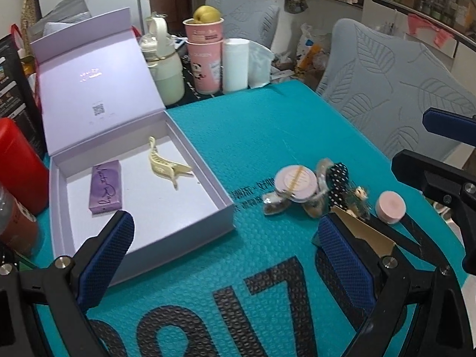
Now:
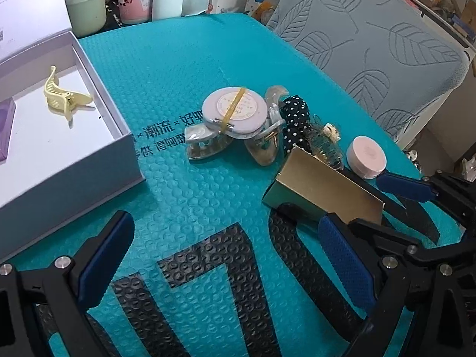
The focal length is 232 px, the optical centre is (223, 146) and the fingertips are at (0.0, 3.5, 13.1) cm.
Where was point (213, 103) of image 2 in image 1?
[281, 178]
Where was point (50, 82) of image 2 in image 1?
[153, 151]
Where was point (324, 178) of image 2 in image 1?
[353, 227]
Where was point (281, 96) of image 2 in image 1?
[327, 167]
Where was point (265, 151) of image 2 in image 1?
[315, 208]
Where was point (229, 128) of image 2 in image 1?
[292, 196]
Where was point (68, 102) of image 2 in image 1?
[173, 170]
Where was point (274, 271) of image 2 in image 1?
[316, 286]
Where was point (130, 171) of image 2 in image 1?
[228, 224]
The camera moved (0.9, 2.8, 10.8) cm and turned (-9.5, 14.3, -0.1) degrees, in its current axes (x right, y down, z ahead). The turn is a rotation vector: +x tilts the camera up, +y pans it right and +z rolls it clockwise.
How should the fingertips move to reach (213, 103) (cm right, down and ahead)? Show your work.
In image 1: (281, 178)
Lens distortion: small
Without the rotation = (281, 178) rotated by (9.5, -14.3, 0.1) degrees = (222, 139)
Parallax in y = 139 - 103 = 36 px
Pixels from centre = 139 - 146 = -7 px
Depth = (focal length * move down - pixels from centre * move ahead) / parallax = (232 * 2.8 - (-7) * 10.8) / 36 = (649.6 - (-75.6)) / 36 = 725.2 / 36 = 20.1 cm
Right of the camera ~ -0.9 cm
Down from the camera ~ -3.9 cm
From the fingertips = (right, down, depth) - fingertips = (-0.9, -3.9, 20.1) - (0.0, 3.5, 13.1) = (-0.9, -7.4, 7.0) cm
Between the fingers? no
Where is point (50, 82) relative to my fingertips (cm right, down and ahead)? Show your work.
In image 1: (153, 151)
Lens distortion: too large to triangulate
Depth ~ 21.4 cm
Right of the camera ~ -20.8 cm
Down from the camera ~ -7.8 cm
From the fingertips = (right, down, depth) - fingertips = (-20.8, -7.8, 21.4) - (0.0, 3.5, 13.1) = (-20.8, -11.3, 8.3) cm
Between the fingers? no
